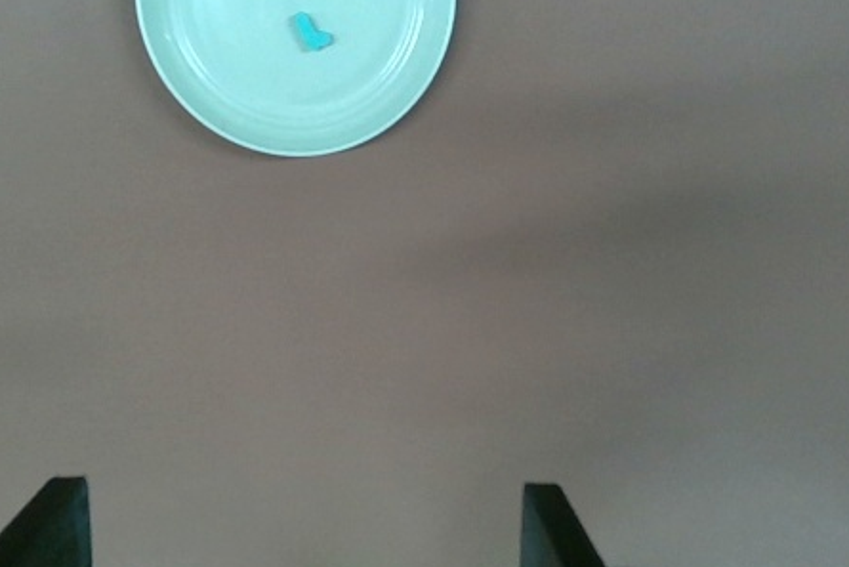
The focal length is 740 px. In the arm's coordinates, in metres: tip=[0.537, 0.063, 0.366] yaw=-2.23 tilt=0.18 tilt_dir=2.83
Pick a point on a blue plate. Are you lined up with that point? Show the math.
Blue plate: at (227, 44)
Spot straight below the gripper: (307, 167)
Error right in the picture ≈ -0.049 m
Error up in the picture ≈ 0.085 m
Picture right, in the arm's axes = (cos(yaw), sin(yaw)) = (cos(-2.23), sin(-2.23)) = (-0.612, -0.790)
Picture up, in the arm's axes = (-sin(yaw), cos(yaw)) = (0.790, -0.612)
Move = error right × picture right + error up × picture up = -0.049 × (-0.612, -0.790) + 0.085 × (0.790, -0.612) = (0.097, -0.013) m
Target = tip + move = (0.537, 0.063) + (0.097, -0.013) = (0.634, 0.050) m
Distance to move = √(0.097² + (-0.013)²) = 0.098 m
Lined up (within 0.02 m)? 0.098 ≥ 0.02, so no
